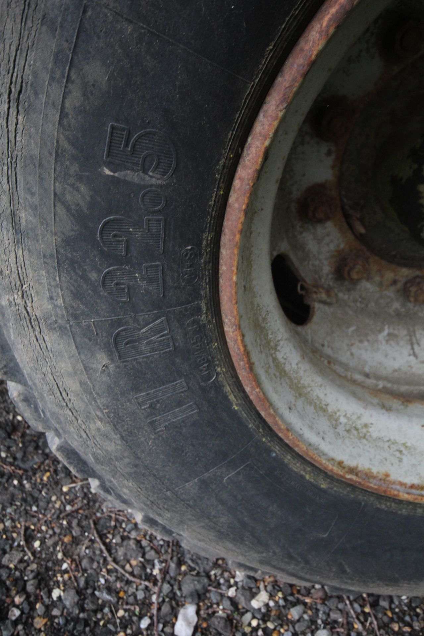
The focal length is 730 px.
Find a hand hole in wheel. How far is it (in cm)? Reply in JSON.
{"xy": [289, 291], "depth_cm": 85.8}
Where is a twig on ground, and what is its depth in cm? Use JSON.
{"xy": [116, 564], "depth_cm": 93.0}
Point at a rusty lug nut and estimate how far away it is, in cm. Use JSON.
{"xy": [333, 119], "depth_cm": 81.1}
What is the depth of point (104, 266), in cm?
63.7
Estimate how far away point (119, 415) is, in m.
0.697
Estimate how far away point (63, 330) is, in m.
0.667
